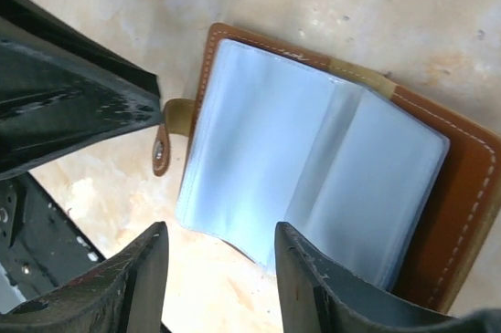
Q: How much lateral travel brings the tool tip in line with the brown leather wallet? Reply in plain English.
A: It's 3.1 inches to the right.
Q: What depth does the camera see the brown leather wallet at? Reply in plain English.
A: About 4.7 inches.
